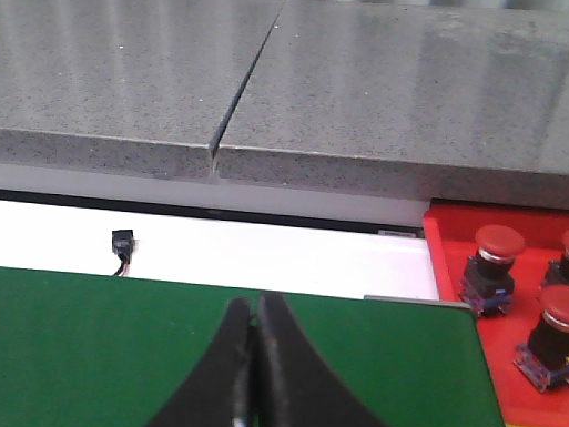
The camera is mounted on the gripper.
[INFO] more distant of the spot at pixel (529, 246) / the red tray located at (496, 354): spot at pixel (529, 246)
